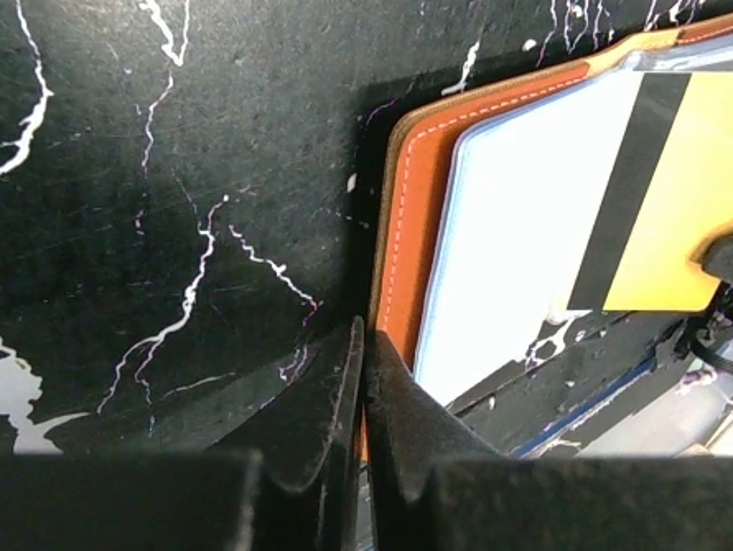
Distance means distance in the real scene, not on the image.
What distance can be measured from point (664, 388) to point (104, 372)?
1.383 ft

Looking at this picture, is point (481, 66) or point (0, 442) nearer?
point (0, 442)

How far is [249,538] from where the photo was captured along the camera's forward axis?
1.42 inches

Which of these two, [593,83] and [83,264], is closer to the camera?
[83,264]

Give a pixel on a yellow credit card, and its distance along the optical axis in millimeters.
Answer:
[712, 177], 178 millimeters

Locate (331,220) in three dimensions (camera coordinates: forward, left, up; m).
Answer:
(0.132, 0.007, 0.011)

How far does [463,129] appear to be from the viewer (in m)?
0.122

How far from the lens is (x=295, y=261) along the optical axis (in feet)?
0.435

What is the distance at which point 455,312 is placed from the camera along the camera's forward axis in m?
0.155

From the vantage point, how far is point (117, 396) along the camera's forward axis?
0.123 meters

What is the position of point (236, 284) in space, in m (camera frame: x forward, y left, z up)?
(0.126, 0.025, -0.002)

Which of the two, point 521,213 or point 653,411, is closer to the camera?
point 521,213

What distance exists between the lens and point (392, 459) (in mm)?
76

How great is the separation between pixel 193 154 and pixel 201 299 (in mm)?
31

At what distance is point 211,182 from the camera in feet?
0.353

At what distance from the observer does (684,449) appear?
0.741 metres

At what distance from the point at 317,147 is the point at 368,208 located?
23 mm

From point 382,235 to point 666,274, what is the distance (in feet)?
0.400
